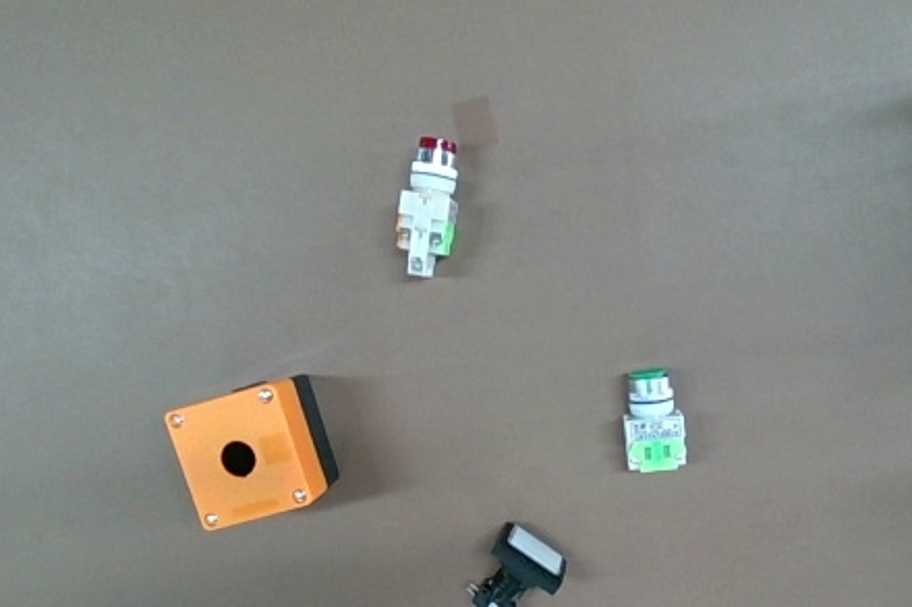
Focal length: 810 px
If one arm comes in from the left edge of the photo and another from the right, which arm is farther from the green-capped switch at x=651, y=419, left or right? left
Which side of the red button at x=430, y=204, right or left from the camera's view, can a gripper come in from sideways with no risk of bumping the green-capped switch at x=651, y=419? left
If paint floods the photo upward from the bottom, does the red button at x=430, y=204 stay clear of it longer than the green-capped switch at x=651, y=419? yes
